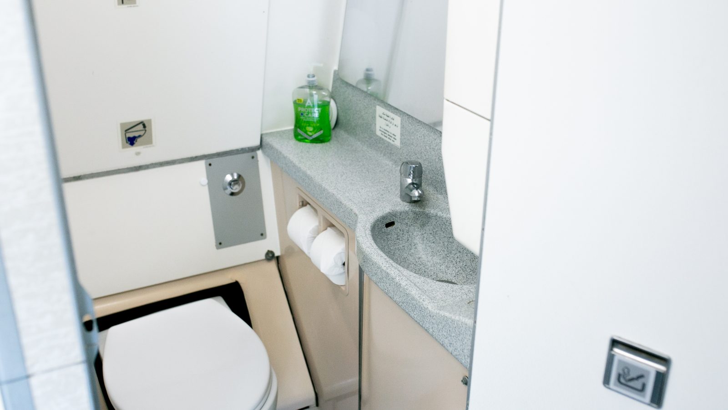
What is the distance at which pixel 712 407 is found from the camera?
0.65m

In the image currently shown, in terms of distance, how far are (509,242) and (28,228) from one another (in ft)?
1.83

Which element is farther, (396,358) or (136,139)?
(136,139)

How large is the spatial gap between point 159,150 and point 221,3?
470 millimetres

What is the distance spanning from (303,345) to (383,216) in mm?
826

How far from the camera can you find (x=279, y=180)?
2004 millimetres

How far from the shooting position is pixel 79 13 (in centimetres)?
144

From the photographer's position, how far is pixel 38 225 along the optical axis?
368 mm

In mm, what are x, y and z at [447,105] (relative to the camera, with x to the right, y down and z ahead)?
(131, -156, 1031)

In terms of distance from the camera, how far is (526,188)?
75 centimetres

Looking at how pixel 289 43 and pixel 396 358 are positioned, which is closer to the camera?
pixel 396 358

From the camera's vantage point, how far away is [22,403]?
408mm

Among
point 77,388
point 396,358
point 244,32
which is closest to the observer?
point 77,388

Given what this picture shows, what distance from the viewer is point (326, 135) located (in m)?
1.89

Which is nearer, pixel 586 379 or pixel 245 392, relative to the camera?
pixel 586 379

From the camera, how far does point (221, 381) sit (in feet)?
5.15

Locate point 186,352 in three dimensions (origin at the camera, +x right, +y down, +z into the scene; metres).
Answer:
(-0.45, 0.37, 1.65)

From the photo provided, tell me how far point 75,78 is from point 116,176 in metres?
0.34

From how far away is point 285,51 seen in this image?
182 cm

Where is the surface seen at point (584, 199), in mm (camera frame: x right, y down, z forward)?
(232, -6, 689)

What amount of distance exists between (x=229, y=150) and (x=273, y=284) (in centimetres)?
48

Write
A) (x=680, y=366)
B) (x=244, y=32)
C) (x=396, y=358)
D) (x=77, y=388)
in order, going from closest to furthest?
(x=77, y=388) → (x=680, y=366) → (x=396, y=358) → (x=244, y=32)

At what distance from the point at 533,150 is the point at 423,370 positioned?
651mm
